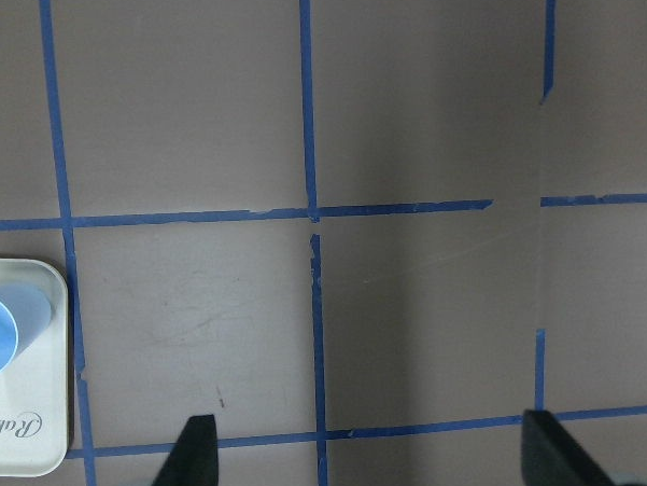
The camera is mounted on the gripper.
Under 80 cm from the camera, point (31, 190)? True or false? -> true
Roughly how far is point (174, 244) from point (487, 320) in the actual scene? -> 33.6 cm
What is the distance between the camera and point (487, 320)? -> 53.4 cm
